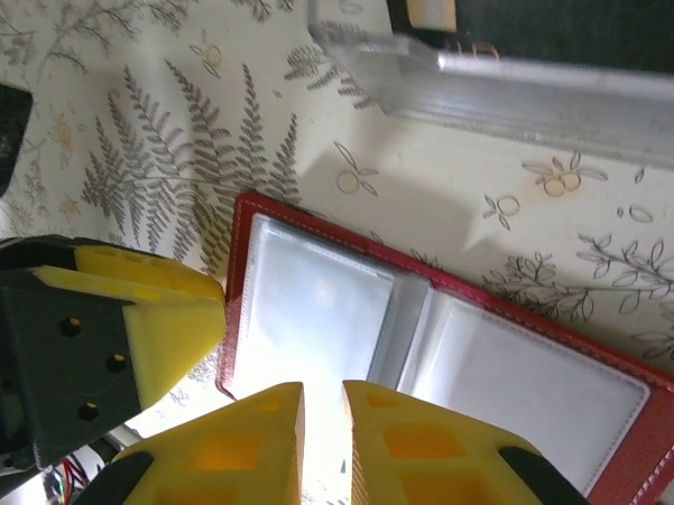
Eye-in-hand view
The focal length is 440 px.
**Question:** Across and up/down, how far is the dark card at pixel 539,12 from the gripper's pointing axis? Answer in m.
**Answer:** right by 0.053 metres; up by 0.076 metres

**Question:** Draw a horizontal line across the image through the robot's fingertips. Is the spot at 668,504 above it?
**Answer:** no

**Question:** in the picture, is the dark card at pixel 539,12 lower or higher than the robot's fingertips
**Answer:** higher

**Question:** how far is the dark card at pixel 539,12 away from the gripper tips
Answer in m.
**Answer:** 0.105 metres

